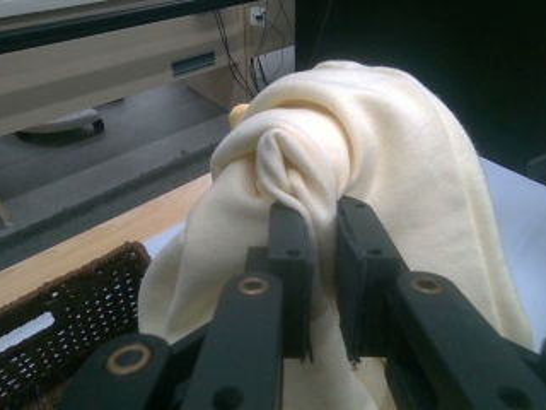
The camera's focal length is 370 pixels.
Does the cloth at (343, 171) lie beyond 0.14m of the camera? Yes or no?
no
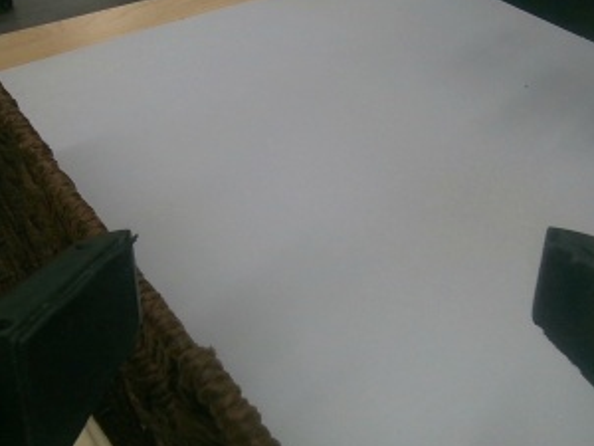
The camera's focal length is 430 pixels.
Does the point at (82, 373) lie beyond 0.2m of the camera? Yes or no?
no
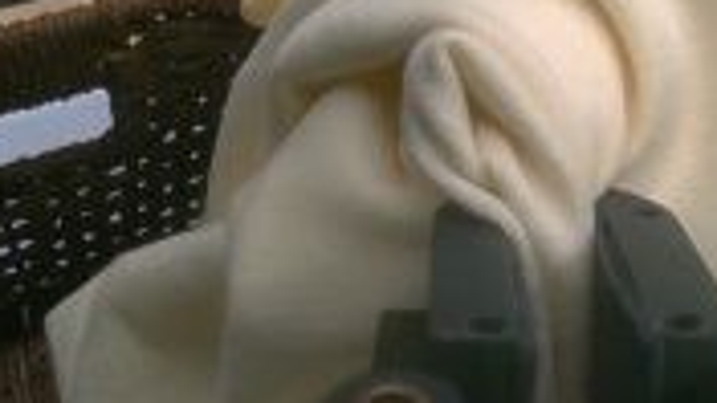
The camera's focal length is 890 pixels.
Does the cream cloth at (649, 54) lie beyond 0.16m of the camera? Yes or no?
no
